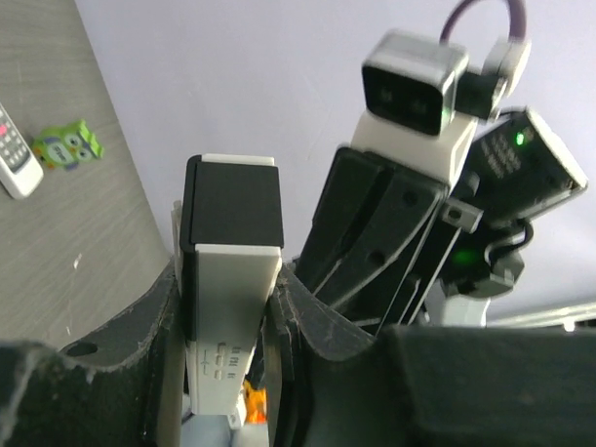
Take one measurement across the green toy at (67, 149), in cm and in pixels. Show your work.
Real size: about 5.1 cm
Opposite edges: (59, 126), (74, 167)
Size in the image = sqrt((74 - 59)^2 + (167 - 126)^2) = 44 px
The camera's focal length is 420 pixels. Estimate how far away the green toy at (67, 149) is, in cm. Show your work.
Depth = focal length * real size / size in the image = 420 * 5.1 / 44 = 48.7 cm
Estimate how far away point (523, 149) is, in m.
0.239
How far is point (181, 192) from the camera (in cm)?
82.8
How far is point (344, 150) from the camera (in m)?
0.219
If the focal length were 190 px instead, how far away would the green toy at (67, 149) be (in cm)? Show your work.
Depth = focal length * real size / size in the image = 190 * 5.1 / 44 = 22.0 cm
